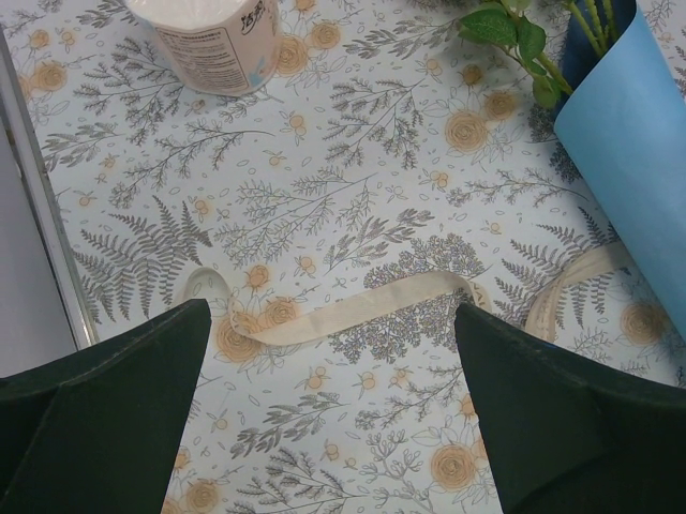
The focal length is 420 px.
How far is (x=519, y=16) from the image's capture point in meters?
0.35

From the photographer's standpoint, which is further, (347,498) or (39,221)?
(39,221)

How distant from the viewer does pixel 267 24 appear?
0.33m

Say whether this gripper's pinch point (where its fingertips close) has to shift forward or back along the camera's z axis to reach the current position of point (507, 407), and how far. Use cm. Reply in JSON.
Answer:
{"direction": "back", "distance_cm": 4.5}

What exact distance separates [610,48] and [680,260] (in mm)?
176

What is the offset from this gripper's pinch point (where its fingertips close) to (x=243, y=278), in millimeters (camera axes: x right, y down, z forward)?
(-80, -2, 228)

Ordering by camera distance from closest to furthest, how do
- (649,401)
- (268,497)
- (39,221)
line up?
(649,401) → (268,497) → (39,221)

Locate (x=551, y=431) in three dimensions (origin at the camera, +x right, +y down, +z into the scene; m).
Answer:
(0.044, 0.034, 0.084)

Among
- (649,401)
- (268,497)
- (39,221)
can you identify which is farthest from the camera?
(39,221)

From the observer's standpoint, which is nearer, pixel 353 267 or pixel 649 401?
pixel 649 401

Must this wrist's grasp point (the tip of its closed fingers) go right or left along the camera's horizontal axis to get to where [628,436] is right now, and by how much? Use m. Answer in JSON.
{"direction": "right", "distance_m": 0.045}

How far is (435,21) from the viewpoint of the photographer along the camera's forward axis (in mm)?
397

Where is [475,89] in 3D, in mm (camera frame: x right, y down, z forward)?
(132, -161, 393)

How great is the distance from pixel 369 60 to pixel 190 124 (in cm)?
17.8

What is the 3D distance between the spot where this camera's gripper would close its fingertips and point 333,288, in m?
0.23

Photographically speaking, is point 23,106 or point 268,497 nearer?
point 268,497

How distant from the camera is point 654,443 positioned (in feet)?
0.19

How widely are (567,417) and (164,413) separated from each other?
97mm

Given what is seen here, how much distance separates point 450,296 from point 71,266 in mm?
344

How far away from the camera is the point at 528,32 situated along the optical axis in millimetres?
349

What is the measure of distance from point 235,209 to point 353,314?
0.14m

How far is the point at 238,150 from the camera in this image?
0.39 meters

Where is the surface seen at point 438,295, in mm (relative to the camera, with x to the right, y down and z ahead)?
(94, 31, 378)

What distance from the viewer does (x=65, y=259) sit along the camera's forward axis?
378 mm

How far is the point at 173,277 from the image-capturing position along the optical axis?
0.38 meters

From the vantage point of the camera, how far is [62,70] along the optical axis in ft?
1.28

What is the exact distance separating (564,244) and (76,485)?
0.41m
